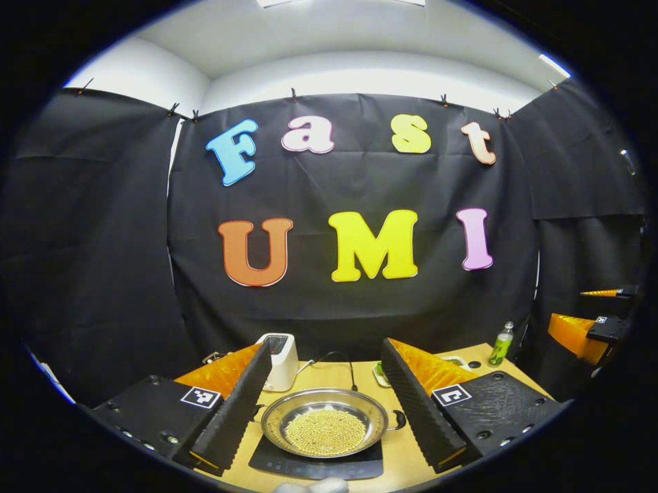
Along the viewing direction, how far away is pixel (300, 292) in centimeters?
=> 79.3 cm
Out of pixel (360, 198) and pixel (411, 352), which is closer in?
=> Pixel (411, 352)
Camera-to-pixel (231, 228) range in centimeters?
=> 79.1 cm
